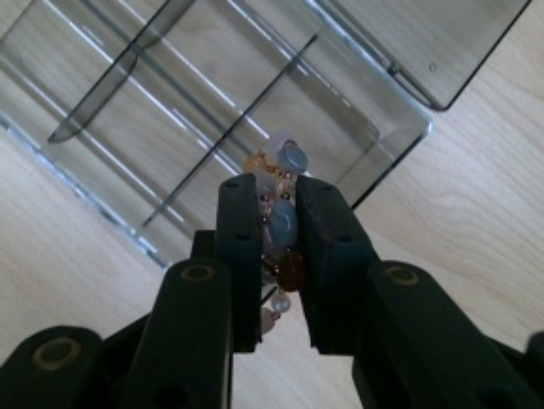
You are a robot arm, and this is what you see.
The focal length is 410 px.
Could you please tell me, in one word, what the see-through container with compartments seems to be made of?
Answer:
Plastic
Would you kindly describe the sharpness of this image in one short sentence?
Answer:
The image is somewhat soft and lacks fine detail.
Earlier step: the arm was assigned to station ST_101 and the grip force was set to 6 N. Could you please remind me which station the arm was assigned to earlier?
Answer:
Station ST_101
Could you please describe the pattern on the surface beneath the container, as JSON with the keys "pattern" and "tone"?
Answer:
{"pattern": "wood grain", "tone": "light"}
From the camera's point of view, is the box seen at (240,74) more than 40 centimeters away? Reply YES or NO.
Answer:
NO
